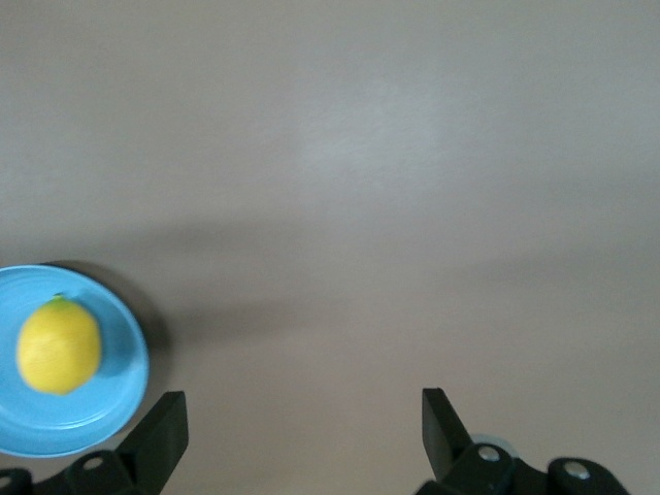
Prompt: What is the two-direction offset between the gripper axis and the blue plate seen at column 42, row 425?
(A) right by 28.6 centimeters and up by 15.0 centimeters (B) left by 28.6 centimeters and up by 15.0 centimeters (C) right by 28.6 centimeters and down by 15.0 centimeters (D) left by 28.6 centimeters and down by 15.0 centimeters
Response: (D)

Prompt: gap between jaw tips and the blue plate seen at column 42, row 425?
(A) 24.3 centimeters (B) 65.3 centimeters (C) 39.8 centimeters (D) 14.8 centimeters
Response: (C)

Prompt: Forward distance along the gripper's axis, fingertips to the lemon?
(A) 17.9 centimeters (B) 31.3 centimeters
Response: (A)

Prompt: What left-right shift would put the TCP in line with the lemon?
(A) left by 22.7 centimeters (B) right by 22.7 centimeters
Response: (A)

